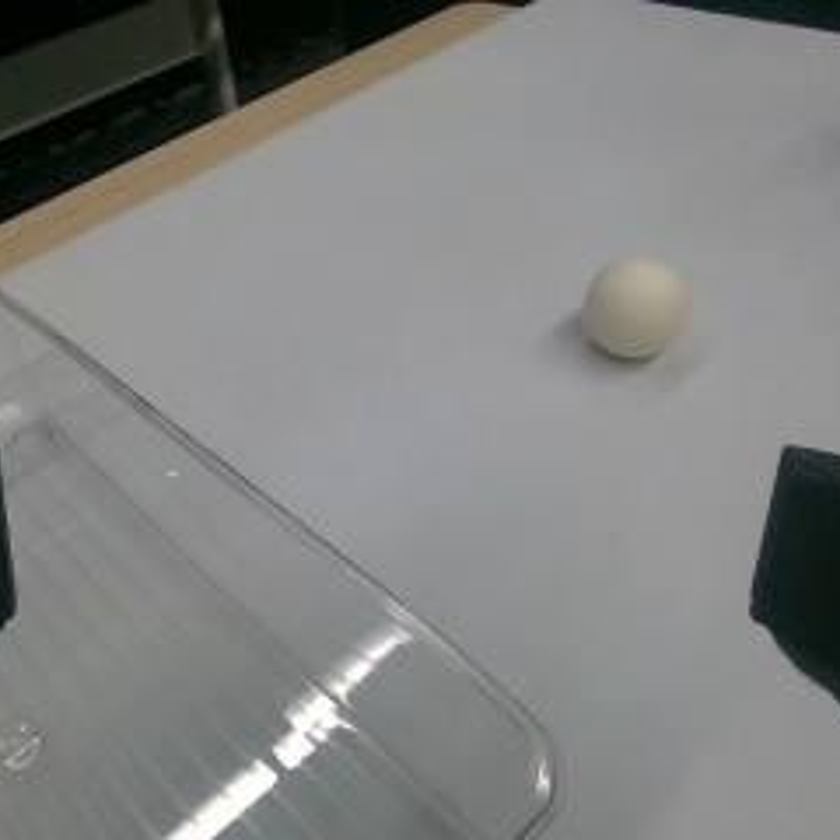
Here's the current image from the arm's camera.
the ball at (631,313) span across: 0.039 m
